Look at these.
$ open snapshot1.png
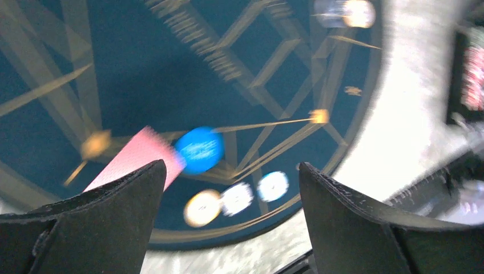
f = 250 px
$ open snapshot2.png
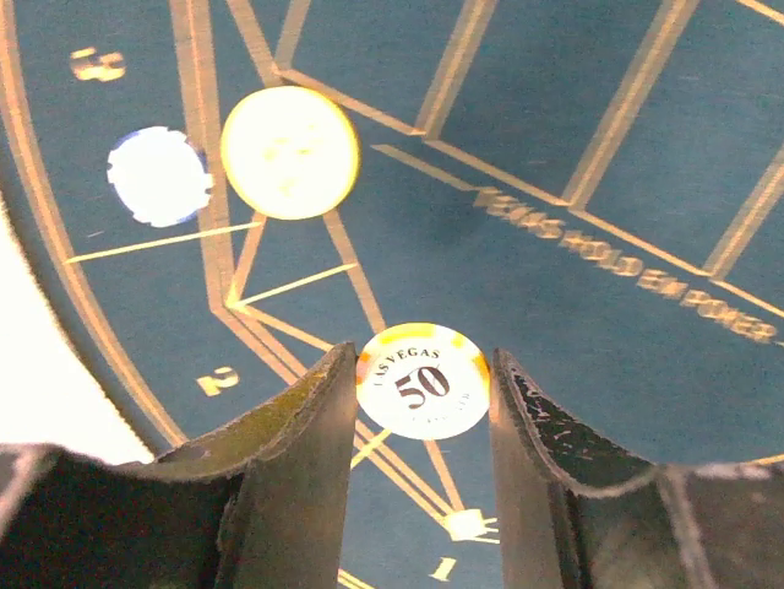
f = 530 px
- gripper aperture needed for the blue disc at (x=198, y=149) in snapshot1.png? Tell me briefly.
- 5.2 cm wide.
